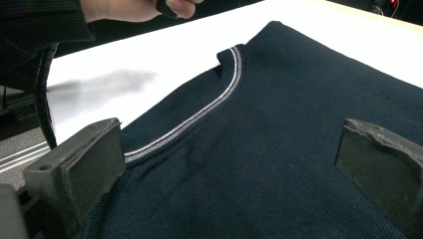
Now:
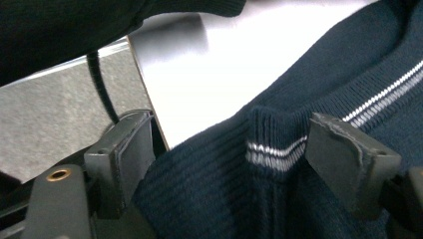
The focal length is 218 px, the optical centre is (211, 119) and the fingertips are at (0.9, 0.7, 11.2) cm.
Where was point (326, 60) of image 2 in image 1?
[170, 105]
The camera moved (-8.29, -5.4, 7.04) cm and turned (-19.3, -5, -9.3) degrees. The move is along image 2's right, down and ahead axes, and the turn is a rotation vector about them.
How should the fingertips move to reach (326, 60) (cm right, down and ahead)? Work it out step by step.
In image 1: (170, 105)
Lens distortion: small
Without the rotation = (170, 105) rotated by (19.3, 5, 9.3) degrees = (196, 22)
Disparity in x = 196 − 326 = -130 px
Pixels from centre = 196 − 211 = -15 px
Depth = (focal length × move right − pixels from centre × move ahead) ÷ disparity = (218 × (-8.29) − (-15) × 7.04) ÷ (-130) = (-1807.22 − (-105.6)) ÷ (-130) = -1701.62 ÷ (-130) = 13.1 cm
Right of the camera = (x − centre x) × depth ÷ focal length = (326 − 211) × 13.1 ÷ 218 = 6.9 cm
Down from the camera = (y − centre y) × depth ÷ focal length = (60 − 119) × 13.1 ÷ 218 = -3.5 cm
Offset = (right, down, depth) − fingertips = (6.9, -3.5, 13.1) − (0.9, 0.7, 11.2) = (6.0, -4.2, 1.9) cm
Between the fingers? no
